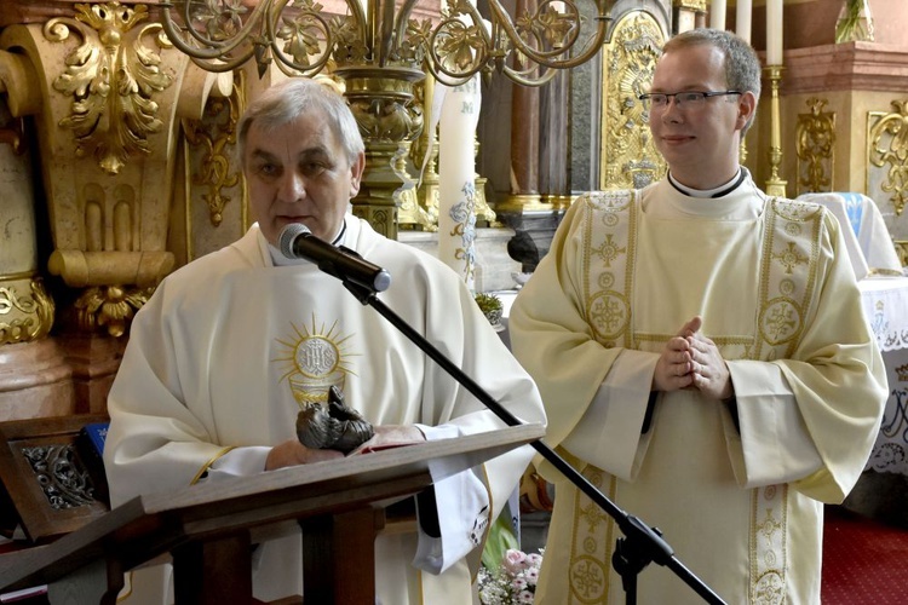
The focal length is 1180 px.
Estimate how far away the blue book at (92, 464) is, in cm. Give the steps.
Opposite edges: (96, 422), (97, 501)
Physical size across the line of sight ≈ 20.2 cm
Size in the image = √((97 − 96)² + (501 − 422)²) = 79 px
Distance from the camera = focal length × physical size / size in the image = 1180 × 20.2 / 79 = 301.7 cm
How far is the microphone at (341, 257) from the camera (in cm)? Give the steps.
Opposite edges: (280, 235), (390, 282)
Physical size across the line of sight ≈ 17.0 cm
Size in the image = √((390 − 280)² + (282 − 235)²) = 120 px
Distance from the camera = focal length × physical size / size in the image = 1180 × 17.0 / 120 = 167.2 cm
